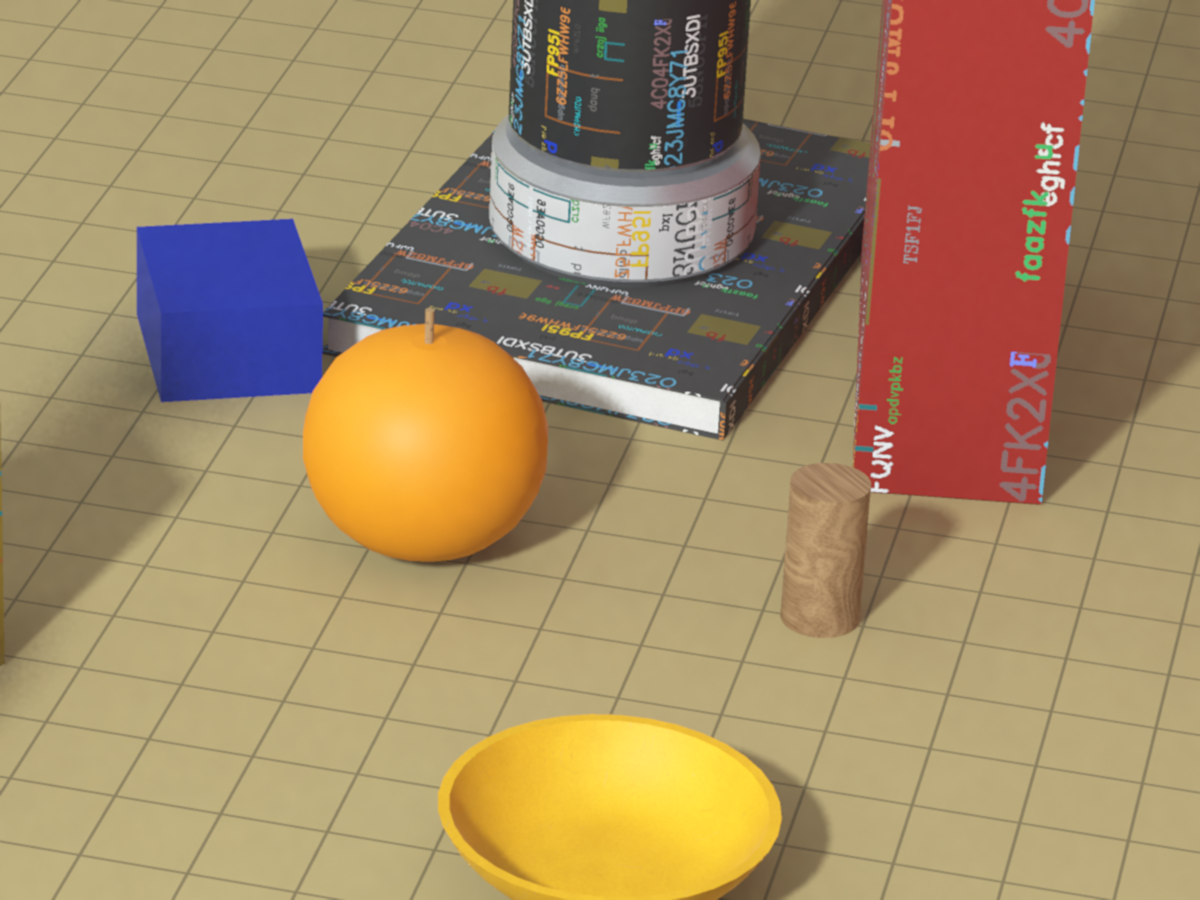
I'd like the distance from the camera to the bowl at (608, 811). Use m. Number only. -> 1.24
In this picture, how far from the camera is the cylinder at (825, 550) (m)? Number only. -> 1.31
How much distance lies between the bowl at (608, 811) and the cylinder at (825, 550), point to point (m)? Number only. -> 0.12
